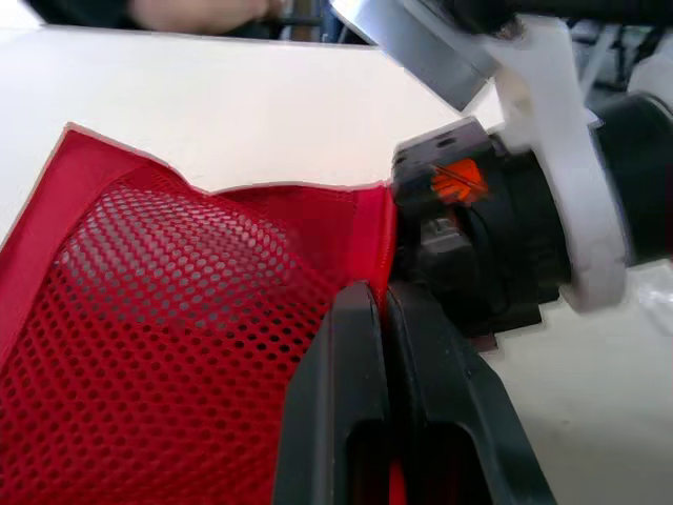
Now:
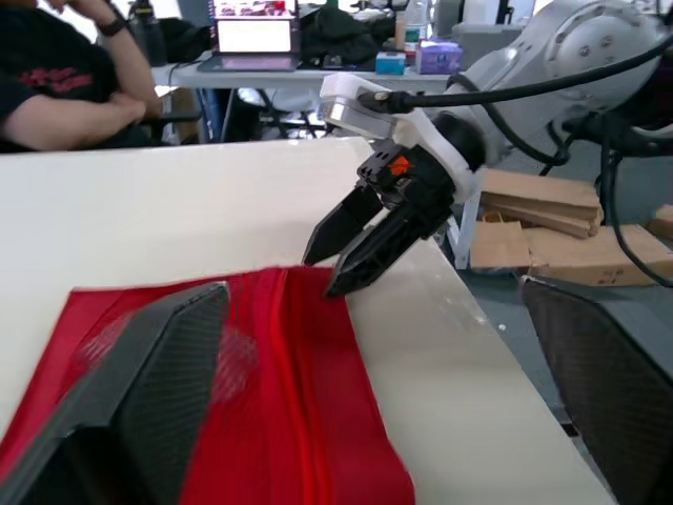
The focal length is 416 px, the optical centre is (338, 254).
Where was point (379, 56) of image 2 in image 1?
out of view
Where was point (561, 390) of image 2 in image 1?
on the gripper
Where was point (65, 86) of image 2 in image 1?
out of view
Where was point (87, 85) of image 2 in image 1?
out of view
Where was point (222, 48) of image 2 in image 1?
out of view
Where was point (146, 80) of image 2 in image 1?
out of view
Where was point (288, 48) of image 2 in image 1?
out of view
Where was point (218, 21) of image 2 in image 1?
out of view
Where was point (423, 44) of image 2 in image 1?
out of view
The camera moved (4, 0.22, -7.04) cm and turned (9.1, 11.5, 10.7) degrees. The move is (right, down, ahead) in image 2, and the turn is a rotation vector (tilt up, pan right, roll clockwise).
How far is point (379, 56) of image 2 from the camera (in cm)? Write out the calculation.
In image 1: out of view, so can't triangulate
Estimated depth ~ 105.0 cm
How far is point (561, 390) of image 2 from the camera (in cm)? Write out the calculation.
In image 1: it moves with the camera, so can't triangulate
Estimated depth ~ 8.6 cm
